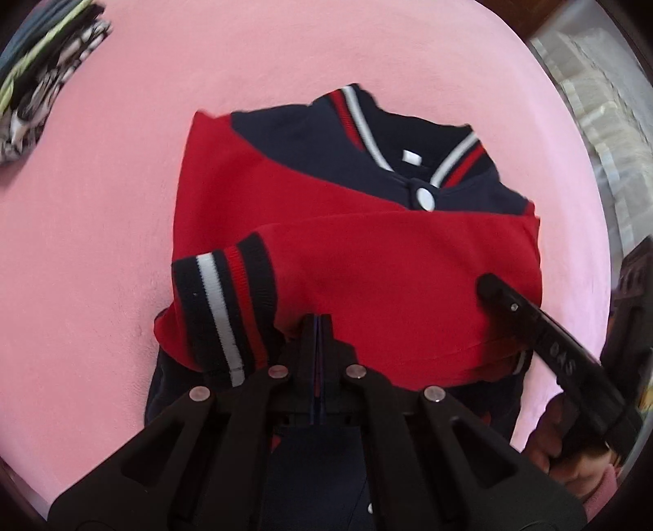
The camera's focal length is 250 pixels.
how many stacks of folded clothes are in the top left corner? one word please one
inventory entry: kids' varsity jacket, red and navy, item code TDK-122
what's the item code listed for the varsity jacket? it's TDK-122
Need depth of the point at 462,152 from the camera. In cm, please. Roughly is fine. The camera is 18 cm from the point at 462,152.
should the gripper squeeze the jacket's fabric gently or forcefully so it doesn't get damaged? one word gently
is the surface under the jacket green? no, it's pink
